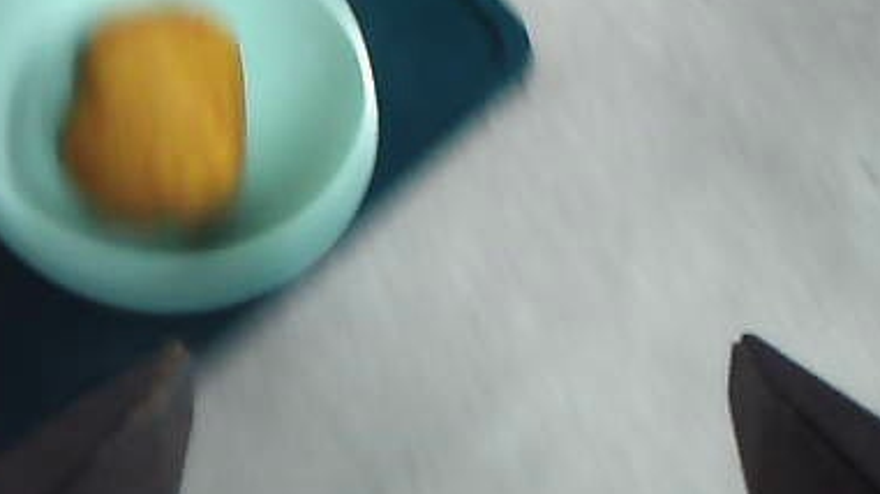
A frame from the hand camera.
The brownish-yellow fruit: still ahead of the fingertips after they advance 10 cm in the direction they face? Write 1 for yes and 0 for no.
1

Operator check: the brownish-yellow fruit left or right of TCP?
I'm going with left.

